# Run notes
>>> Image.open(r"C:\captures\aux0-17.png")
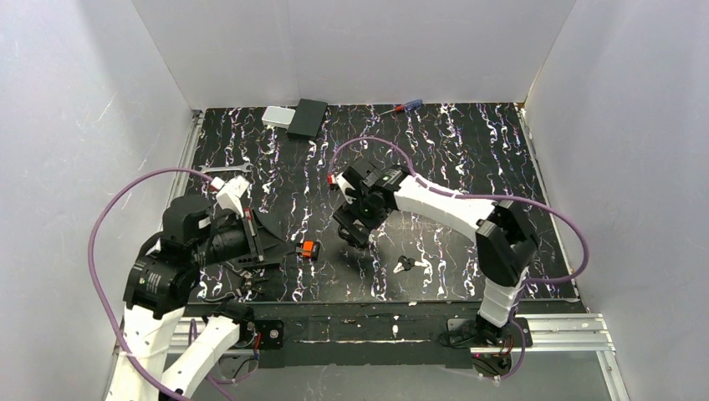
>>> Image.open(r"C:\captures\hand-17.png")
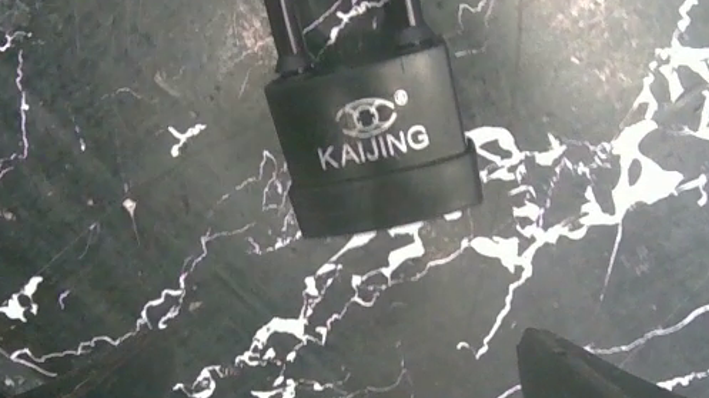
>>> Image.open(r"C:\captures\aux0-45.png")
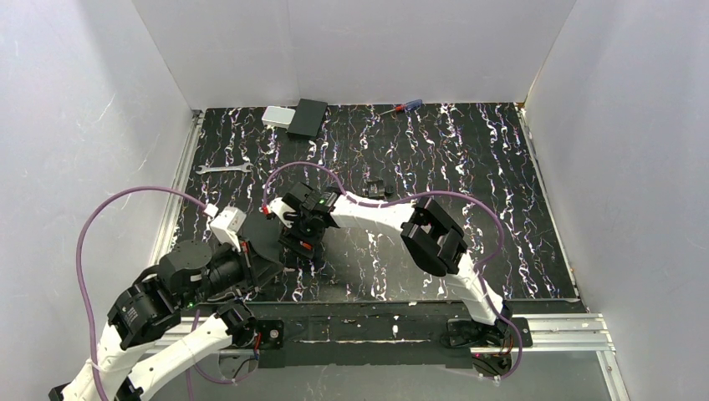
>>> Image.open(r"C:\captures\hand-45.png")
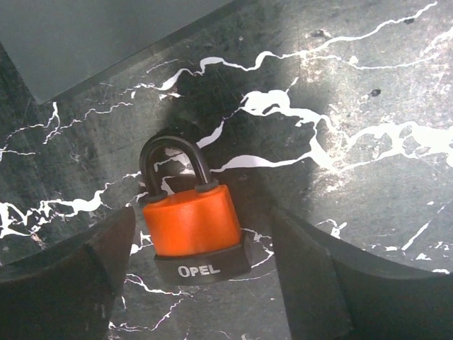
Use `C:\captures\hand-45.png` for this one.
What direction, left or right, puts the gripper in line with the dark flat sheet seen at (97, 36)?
left
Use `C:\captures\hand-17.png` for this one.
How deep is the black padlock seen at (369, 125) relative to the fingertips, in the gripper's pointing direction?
5.7 cm
